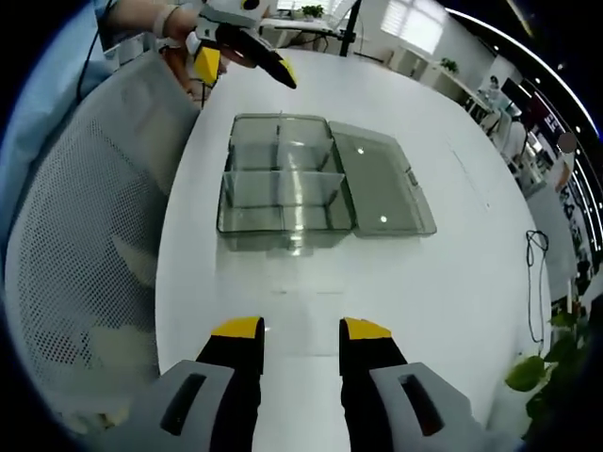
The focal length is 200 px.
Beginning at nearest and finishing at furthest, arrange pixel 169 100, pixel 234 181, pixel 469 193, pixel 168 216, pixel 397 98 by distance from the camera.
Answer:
pixel 234 181
pixel 168 216
pixel 169 100
pixel 469 193
pixel 397 98

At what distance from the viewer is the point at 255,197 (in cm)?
19.6

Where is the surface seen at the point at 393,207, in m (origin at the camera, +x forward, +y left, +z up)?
(0.209, -0.103, 0.026)

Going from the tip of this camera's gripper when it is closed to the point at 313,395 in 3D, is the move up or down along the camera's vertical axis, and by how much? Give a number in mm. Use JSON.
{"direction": "down", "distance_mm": 90}

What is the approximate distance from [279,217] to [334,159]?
0.087m

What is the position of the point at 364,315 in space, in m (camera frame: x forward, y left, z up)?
(0.177, -0.061, -0.084)

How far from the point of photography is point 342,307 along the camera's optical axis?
0.178 m

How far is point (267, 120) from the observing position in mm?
217

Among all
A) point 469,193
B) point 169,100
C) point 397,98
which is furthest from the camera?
point 397,98

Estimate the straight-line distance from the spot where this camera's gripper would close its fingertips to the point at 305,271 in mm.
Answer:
67

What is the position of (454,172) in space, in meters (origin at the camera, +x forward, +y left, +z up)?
(0.318, -0.322, 0.122)

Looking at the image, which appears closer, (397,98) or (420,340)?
(420,340)

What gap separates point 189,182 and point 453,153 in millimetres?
548

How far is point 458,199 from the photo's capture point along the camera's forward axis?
0.282 m

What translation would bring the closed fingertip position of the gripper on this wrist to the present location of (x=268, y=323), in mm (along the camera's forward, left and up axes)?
(37, 34, -21)

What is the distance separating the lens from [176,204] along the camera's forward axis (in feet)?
0.640

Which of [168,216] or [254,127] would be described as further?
[254,127]

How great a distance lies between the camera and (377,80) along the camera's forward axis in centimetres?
47.5

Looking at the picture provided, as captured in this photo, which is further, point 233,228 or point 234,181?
point 233,228

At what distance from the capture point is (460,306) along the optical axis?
0.194 metres

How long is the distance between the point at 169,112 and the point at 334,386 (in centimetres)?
41.1

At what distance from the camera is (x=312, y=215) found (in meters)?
0.214

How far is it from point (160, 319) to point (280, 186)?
0.583 ft

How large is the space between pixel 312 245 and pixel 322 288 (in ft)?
0.147

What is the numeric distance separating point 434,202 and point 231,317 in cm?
31.5

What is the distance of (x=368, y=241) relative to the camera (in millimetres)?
214

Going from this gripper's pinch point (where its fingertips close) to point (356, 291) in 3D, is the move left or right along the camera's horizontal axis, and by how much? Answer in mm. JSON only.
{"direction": "right", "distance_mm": 50}
